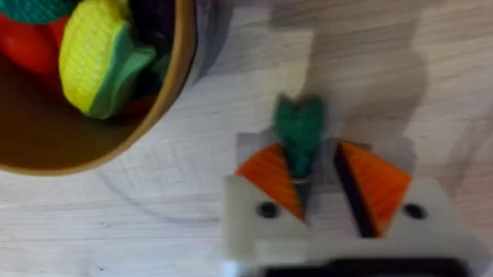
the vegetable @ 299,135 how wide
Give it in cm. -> 2.9
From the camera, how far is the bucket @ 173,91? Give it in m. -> 0.108
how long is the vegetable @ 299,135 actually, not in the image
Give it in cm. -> 5.7
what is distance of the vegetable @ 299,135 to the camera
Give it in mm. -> 191
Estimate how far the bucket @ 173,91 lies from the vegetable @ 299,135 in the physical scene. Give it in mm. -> 107
